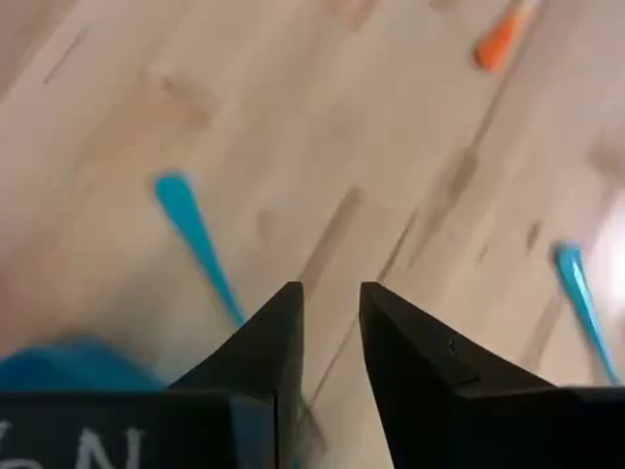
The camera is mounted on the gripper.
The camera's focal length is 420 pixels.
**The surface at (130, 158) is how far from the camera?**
8.7 inches.

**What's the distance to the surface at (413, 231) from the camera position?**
10.5 inches.

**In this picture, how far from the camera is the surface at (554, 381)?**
11.6 inches.

